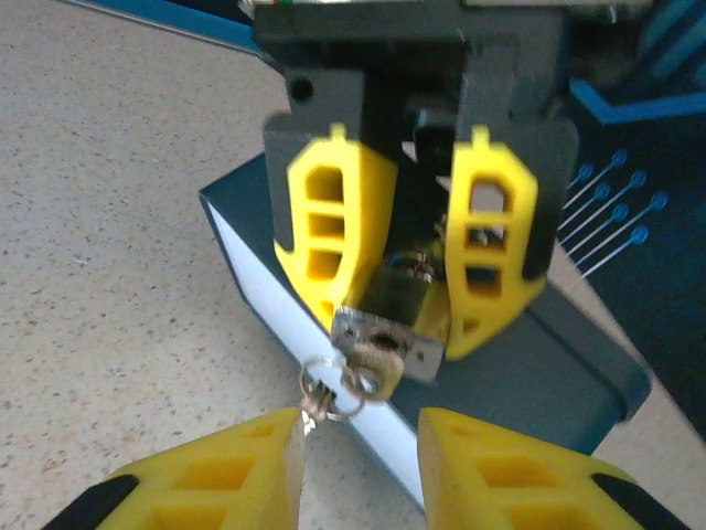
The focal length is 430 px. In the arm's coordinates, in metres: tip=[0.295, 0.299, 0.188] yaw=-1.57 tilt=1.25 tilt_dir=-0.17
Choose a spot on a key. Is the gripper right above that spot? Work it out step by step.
Key: pixel (373, 364)
Spot straight below the gripper: below the picture
Offset right in the picture ~ 0.008 m
Offset up in the picture ~ 0.022 m
Picture right, in the arm's axes = (cos(yaw), sin(yaw)) = (cos(-1.57), sin(-1.57)) = (0.001, -1.000)
Picture up, in the arm's axes = (-sin(yaw), cos(yaw)) = (1.000, 0.001)
Move = offset right * picture right + offset up * picture up = 0.008 * (0.001, -1.000) + 0.022 * (1.000, 0.001) = (0.022, -0.008) m
New position = tip + move = (0.295, 0.299) + (0.022, -0.008) = (0.317, 0.291) m
Length of the move = sqrt(0.022**2 + (-0.008)**2) = 0.023 m
Lined up (within 0.02 m)? 0.023 >= 0.02, so no
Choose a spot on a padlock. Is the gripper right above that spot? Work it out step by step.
Padlock: pixel (385, 337)
Spot straight below the gripper: below the picture
Offset right in the picture ~ 0.009 m
Offset up in the picture ~ 0.027 m
Picture right, in the arm's axes = (cos(yaw), sin(yaw)) = (cos(-1.57), sin(-1.57)) = (0.001, -1.000)
Picture up, in the arm's axes = (-sin(yaw), cos(yaw)) = (1.000, 0.001)
Move = offset right * picture right + offset up * picture up = 0.009 * (0.001, -1.000) + 0.027 * (1.000, 0.001) = (0.027, -0.009) m
New position = tip + move = (0.295, 0.299) + (0.027, -0.009) = (0.322, 0.290) m
Length of the move = sqrt(0.027**2 + (-0.009)**2) = 0.028 m
Lined up (within 0.02 m)? 0.028 >= 0.02, so no
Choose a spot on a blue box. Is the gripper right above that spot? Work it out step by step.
Blue box: pixel (551, 380)
Spot straight below the gripper: below the picture
Offset right in the picture ~ 0.074 m
Offset up in the picture ~ 0.032 m
Picture right, in the arm's axes = (cos(yaw), sin(yaw)) = (cos(-1.57), sin(-1.57)) = (0.001, -1.000)
Picture up, in the arm's axes = (-sin(yaw), cos(yaw)) = (1.000, 0.001)
Move = offset right * picture right + offset up * picture up = 0.074 * (0.001, -1.000) + 0.032 * (1.000, 0.001) = (0.032, -0.074) m
New position = tip + move = (0.295, 0.299) + (0.032, -0.074) = (0.327, 0.225) m
Length of the move = sqrt(0.032**2 + (-0.074)**2) = 0.081 m
Lined up (within 0.02 m)? 0.081 >= 0.02, so no
